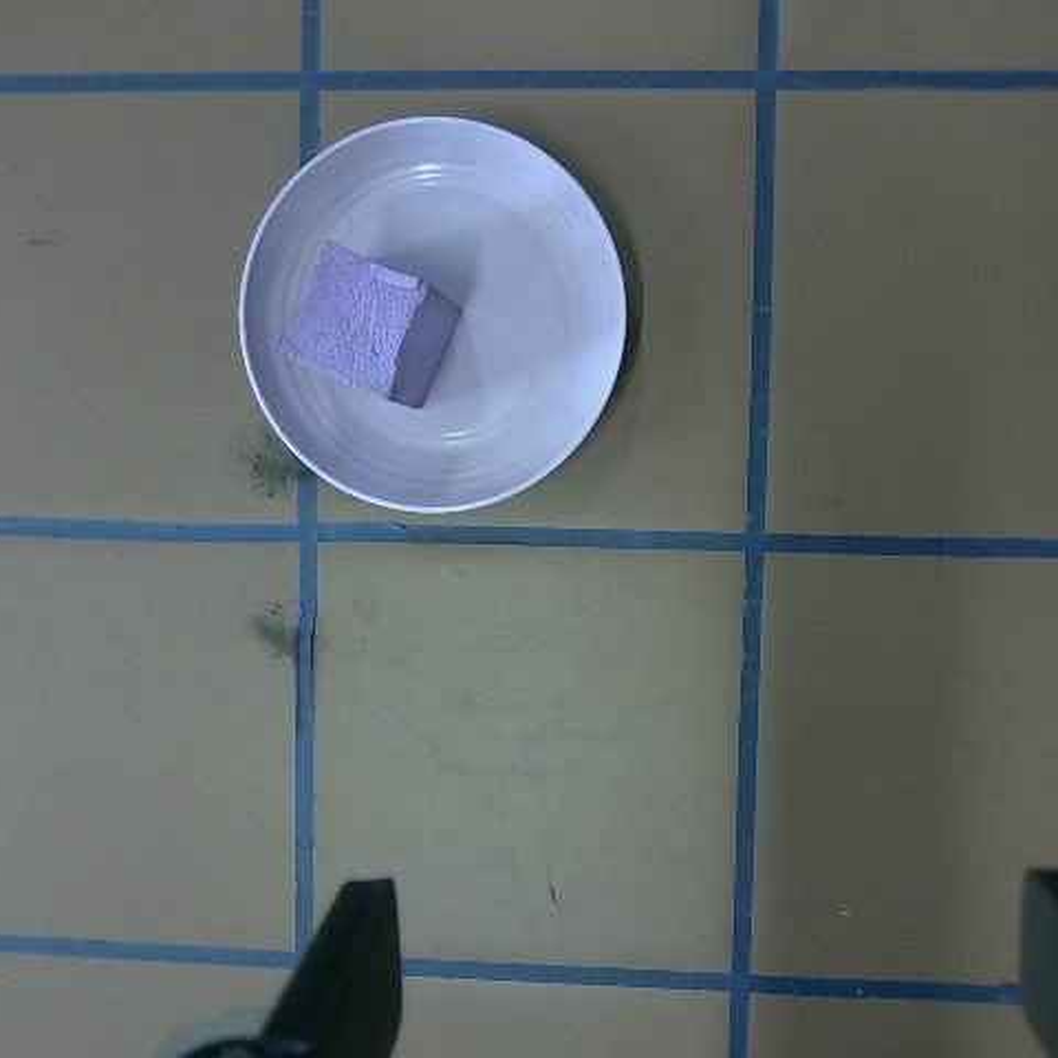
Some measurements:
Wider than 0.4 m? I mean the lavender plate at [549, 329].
No.

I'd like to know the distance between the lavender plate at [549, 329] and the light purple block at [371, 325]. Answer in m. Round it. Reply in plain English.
Best guess: 0.10 m.

